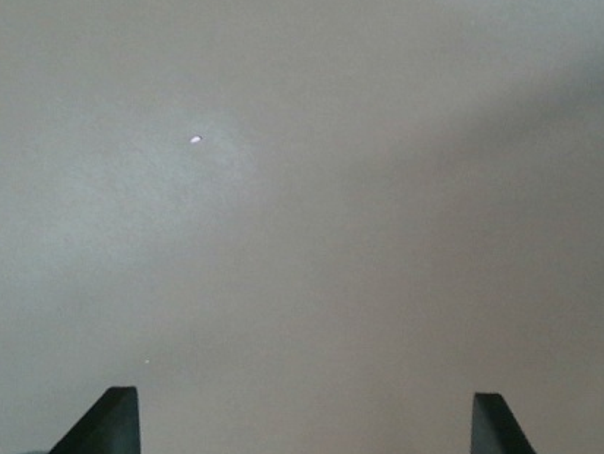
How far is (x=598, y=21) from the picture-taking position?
412 millimetres

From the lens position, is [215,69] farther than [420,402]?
No

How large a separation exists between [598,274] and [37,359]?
0.487m

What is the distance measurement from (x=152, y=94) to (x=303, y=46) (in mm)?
126

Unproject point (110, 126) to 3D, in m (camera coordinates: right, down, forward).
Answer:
(-0.154, -0.081, 0.465)

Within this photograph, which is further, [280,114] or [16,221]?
[16,221]

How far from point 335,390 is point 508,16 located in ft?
1.108

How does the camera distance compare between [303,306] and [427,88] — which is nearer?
[427,88]

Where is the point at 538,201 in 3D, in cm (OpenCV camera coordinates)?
(19.2, -2.1, 44.5)

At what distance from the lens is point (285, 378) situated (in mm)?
498

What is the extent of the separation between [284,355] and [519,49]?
0.316 m

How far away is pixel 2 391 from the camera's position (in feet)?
1.723

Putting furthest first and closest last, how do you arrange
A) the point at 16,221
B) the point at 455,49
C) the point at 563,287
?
1. the point at 16,221
2. the point at 563,287
3. the point at 455,49

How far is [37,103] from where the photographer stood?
0.467m

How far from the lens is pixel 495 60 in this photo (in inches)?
16.76

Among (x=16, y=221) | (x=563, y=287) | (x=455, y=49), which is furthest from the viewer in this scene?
(x=16, y=221)

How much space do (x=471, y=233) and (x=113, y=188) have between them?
11.66 inches

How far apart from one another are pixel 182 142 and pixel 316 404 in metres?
0.251

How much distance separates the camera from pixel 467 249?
1.507 ft

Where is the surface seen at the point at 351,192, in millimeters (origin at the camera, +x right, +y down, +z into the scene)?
(41, -28, 458)

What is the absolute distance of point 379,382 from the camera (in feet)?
1.611

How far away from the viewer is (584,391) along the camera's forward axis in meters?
0.476

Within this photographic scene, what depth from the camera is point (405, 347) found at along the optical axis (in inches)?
18.98
